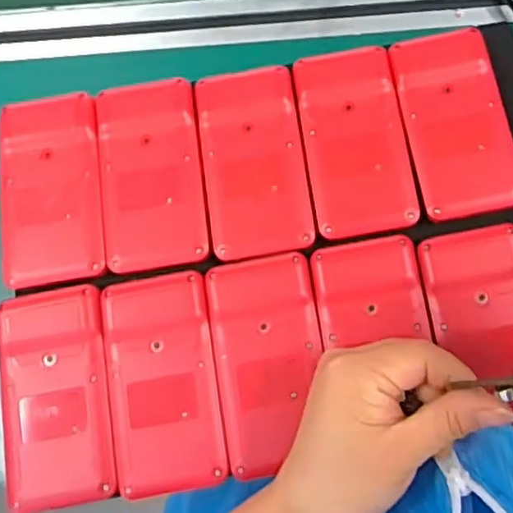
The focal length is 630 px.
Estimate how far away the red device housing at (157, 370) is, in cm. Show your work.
Opposite edges: (143, 279), (172, 493)
True size: about 12.4 cm
Apparent size = sqrt((172 - 143)^2 + (493 - 279)^2) = 216 px
Depth = focal length * true size / apparent size = 630 * 12.4 / 216 = 36.2 cm
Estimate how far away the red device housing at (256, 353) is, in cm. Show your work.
Opposite edges: (245, 261), (274, 473)
True size: about 12.3 cm
Apparent size = sqrt((274 - 245)^2 + (473 - 261)^2) = 214 px
Depth = focal length * true size / apparent size = 630 * 12.3 / 214 = 36.2 cm
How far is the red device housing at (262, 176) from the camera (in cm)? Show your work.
Opposite edges: (235, 73), (264, 256)
True size: about 11.5 cm
Apparent size = sqrt((264 - 235)^2 + (256 - 73)^2) = 185 px
Depth = focal length * true size / apparent size = 630 * 11.5 / 185 = 39.2 cm
